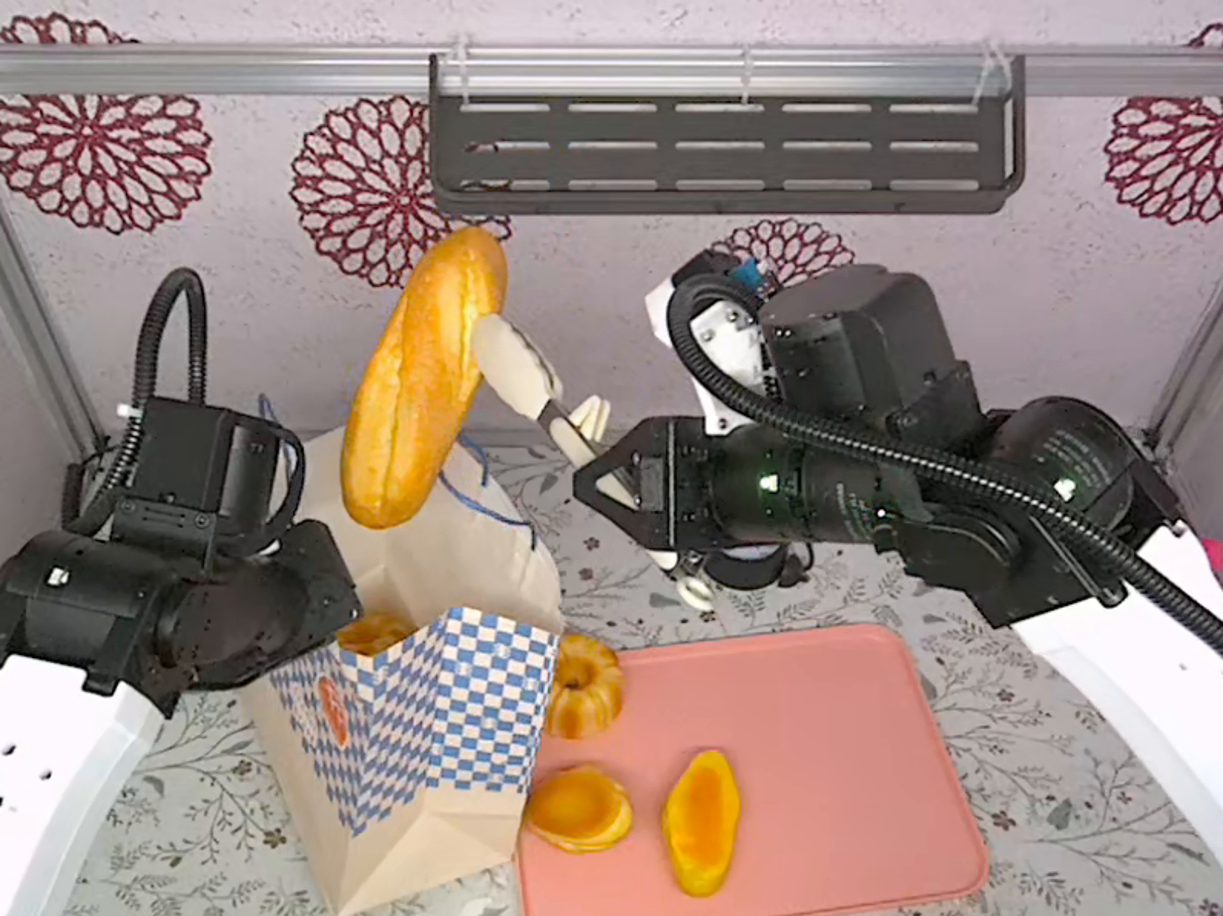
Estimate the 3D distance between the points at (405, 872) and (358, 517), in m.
0.30
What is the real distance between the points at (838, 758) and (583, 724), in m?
0.22
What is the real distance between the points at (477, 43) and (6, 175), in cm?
45.2
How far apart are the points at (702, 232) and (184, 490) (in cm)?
69.9
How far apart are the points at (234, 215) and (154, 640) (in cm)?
71.1
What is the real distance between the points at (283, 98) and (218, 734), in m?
0.56
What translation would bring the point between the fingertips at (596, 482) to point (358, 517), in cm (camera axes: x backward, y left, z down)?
-9.3, 15.2, 1.7
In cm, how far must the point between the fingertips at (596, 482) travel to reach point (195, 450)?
21.9
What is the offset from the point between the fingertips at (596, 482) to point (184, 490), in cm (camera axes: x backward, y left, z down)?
11.3, 19.2, 1.0
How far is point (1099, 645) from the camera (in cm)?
43.0
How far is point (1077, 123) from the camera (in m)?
1.01
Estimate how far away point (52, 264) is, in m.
1.11
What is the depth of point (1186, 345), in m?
1.19
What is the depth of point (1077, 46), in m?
0.95
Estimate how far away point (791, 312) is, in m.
0.46
